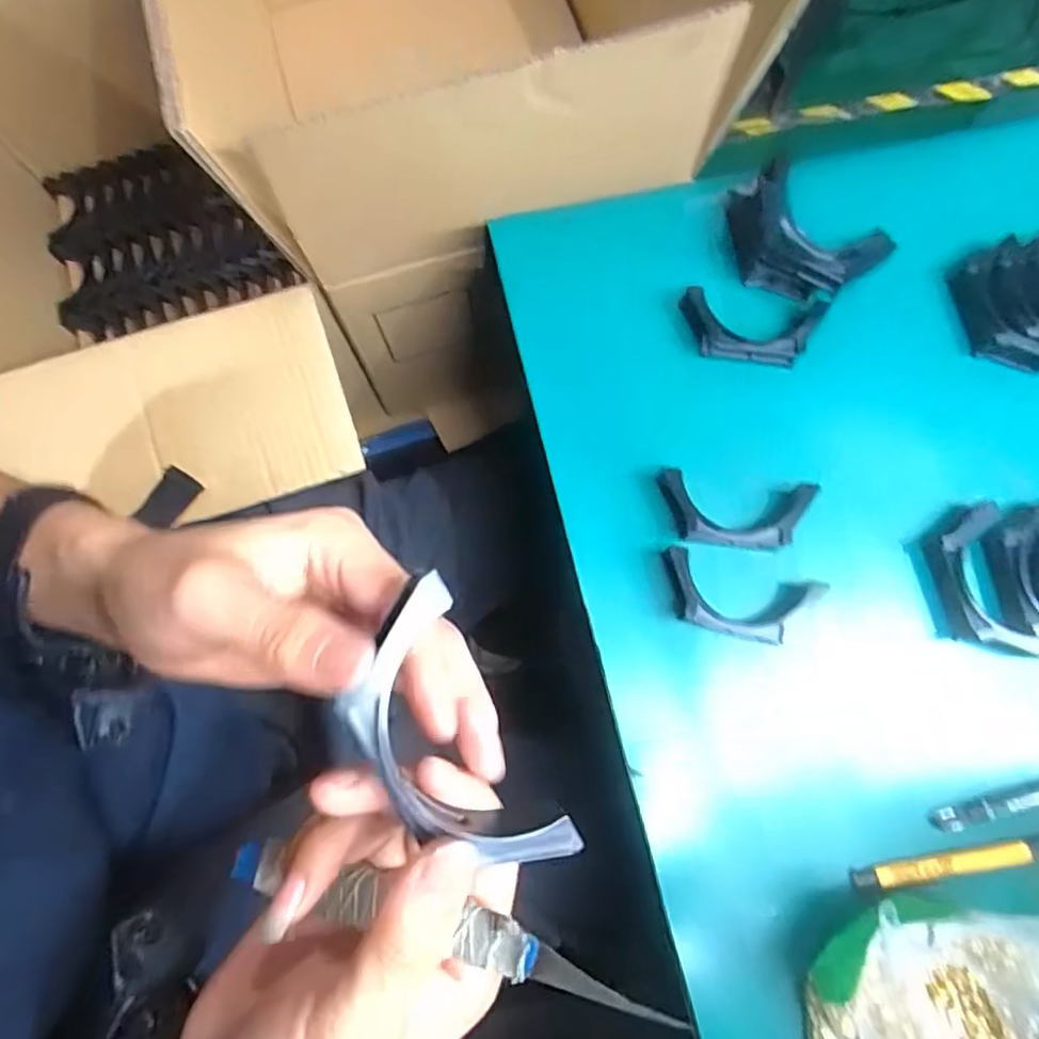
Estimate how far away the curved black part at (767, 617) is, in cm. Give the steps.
Endpoints: (661, 552), (822, 594)
Physical span: about 9.8 cm
Span in the image = sqrt((822 - 661)^2 + (594 - 552)^2) = 166 px
Focal length: about 650 px
Distance from the camera = focal length * physical span / span in the image = 650 * 9.8 / 166 = 38.4 cm
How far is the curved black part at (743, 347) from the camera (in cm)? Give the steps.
Endpoints: (678, 302), (824, 317)
Physical span: about 9.3 cm
Span in the image = sqrt((824 - 678)^2 + (317 - 302)^2) = 147 px
Distance from the camera = focal length * physical span / span in the image = 650 * 9.3 / 147 = 41.1 cm
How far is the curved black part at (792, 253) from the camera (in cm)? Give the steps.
Endpoints: (731, 189), (860, 278)
Physical span: about 10.2 cm
Span in the image = sqrt((860 - 731)^2 + (278 - 189)^2) = 157 px
Distance from the camera = focal length * physical span / span in the image = 650 * 10.2 / 157 = 42.2 cm
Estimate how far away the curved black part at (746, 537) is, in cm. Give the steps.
Endpoints: (655, 480), (815, 498)
Physical span: about 9.7 cm
Span in the image = sqrt((815 - 655)^2 + (498 - 480)^2) = 161 px
Distance from the camera = focal length * physical span / span in the image = 650 * 9.7 / 161 = 39.2 cm
